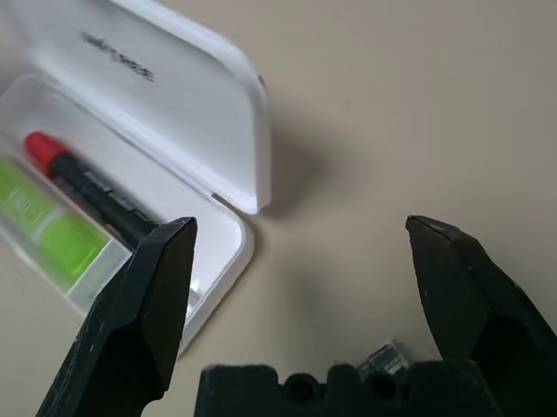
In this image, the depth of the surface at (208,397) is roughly 2.3 inches.
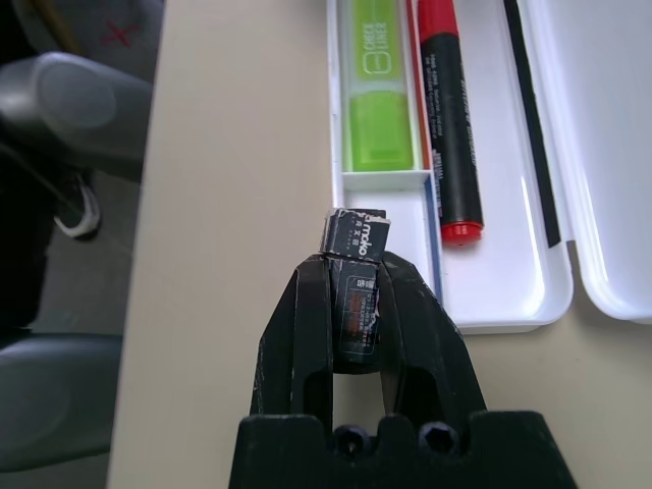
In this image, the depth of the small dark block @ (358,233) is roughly 4.3 inches.
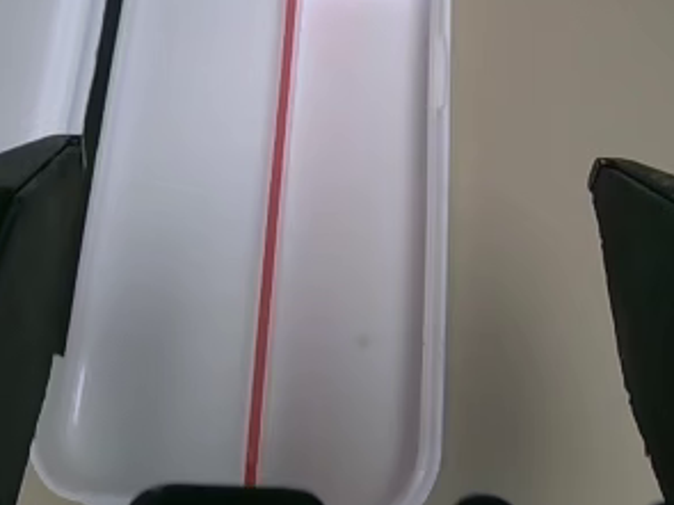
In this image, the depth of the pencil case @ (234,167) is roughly 8.5 inches.
